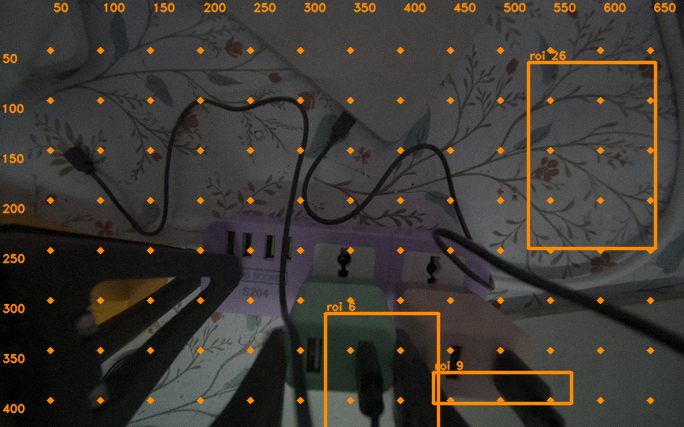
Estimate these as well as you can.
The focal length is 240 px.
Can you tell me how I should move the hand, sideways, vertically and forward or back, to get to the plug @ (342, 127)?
right 0.1 cm / up 6.3 cm / forward 9.5 cm
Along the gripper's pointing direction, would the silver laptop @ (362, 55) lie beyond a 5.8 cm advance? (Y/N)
Y
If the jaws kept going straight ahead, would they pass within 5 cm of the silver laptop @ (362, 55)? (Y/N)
N
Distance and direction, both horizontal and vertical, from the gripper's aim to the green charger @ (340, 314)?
left 0.0 cm / up 1.5 cm
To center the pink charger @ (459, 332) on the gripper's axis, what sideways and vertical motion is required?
right 4.6 cm / up 0.6 cm
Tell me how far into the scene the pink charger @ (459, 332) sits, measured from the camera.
9.4 cm
